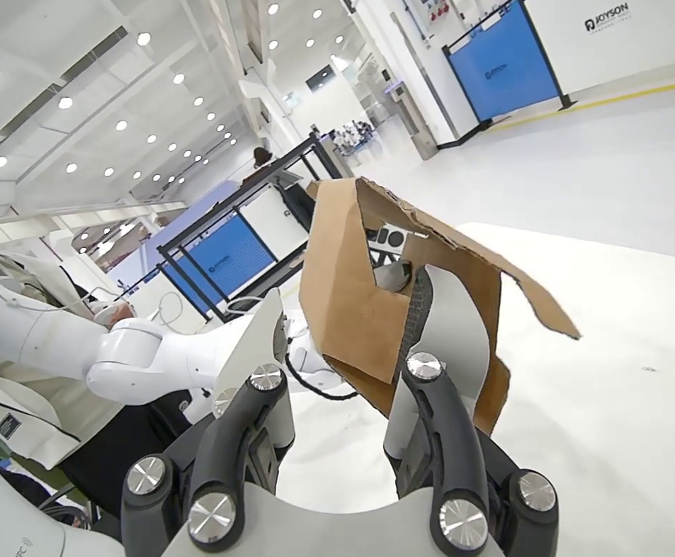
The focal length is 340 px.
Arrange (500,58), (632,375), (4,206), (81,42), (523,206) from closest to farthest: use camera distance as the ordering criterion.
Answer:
(632,375) < (523,206) < (500,58) < (81,42) < (4,206)

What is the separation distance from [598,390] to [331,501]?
0.314 meters

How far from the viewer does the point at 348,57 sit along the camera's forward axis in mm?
5490

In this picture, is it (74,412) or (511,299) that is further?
(74,412)

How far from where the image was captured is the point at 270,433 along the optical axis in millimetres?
85

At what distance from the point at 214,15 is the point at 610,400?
19.828 feet

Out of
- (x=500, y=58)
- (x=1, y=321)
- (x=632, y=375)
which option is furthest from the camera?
(x=500, y=58)

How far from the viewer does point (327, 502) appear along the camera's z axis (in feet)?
1.292

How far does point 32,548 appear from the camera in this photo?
314 mm

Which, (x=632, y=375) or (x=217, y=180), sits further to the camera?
(x=217, y=180)

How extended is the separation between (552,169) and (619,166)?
49.6 cm

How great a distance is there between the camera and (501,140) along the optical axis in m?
3.447

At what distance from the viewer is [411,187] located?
3.976 meters

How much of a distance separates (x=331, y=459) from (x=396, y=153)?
511.6 centimetres

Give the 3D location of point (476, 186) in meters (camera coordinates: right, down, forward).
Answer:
(1.149, -0.769, 2.826)

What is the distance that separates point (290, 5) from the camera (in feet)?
16.872

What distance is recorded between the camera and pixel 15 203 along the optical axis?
5091 millimetres

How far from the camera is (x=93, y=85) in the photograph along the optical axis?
4.437 meters

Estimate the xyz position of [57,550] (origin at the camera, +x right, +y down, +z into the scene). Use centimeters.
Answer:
(-29.4, 28.4, 33.3)

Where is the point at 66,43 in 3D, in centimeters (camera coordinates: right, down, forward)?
(-302.9, -261.4, 371.4)

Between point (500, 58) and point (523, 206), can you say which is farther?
point (500, 58)

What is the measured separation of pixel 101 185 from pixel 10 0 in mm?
3130

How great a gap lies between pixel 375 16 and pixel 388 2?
23.3cm
